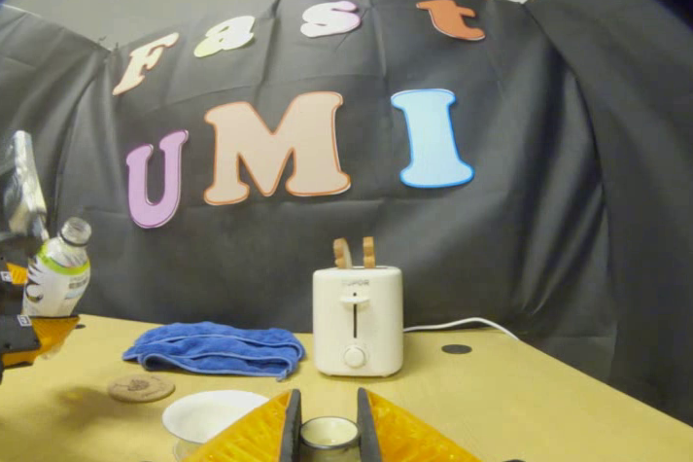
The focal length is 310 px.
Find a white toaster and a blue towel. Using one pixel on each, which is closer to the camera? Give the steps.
White toaster: pixel (359, 297), depth ≈ 42.5 cm
Blue towel: pixel (208, 348), depth ≈ 47.3 cm
Comparison: 42.5 < 47.3
Answer: white toaster
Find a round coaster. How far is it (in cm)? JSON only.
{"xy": [139, 387], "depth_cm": 34.8}
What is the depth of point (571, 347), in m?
0.581
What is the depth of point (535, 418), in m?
0.243
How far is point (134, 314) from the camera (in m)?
0.895
